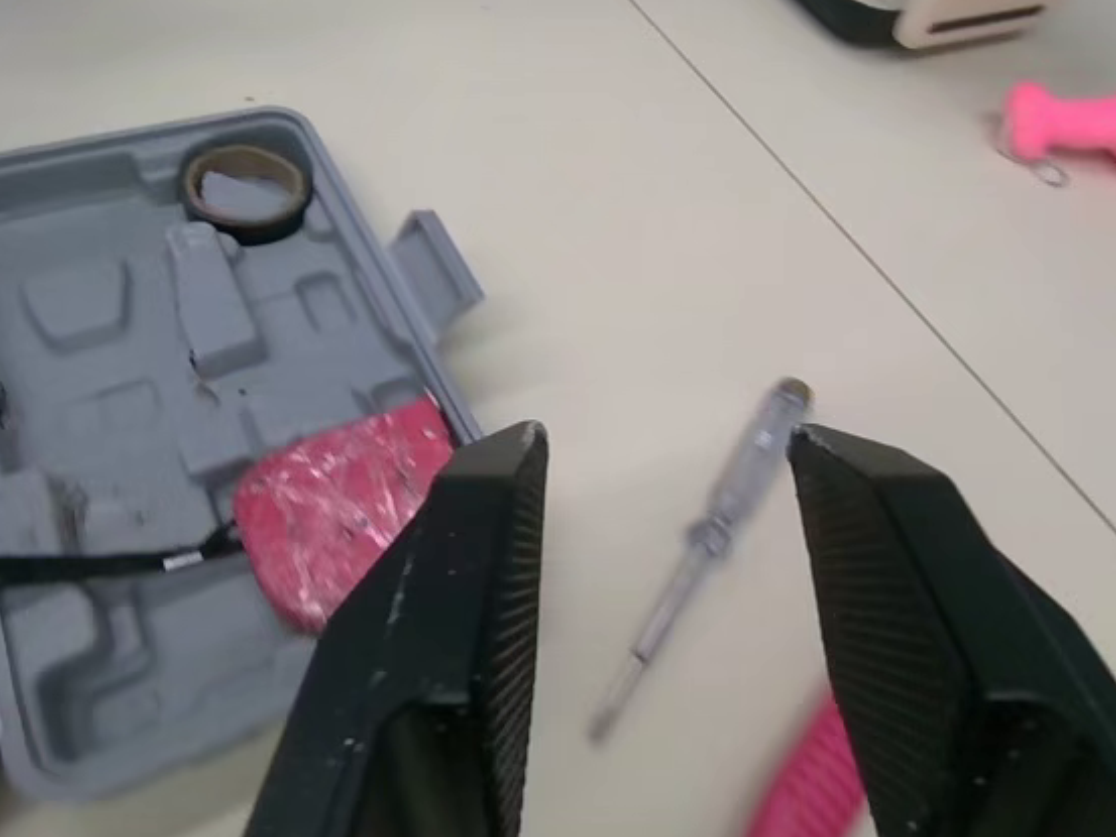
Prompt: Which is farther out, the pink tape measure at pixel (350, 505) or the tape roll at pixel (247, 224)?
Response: The tape roll is further.

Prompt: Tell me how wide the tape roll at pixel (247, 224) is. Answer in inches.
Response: 1.8 in or so.

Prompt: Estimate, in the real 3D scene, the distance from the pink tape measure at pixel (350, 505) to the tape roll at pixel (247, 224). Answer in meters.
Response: About 0.109 m apart.

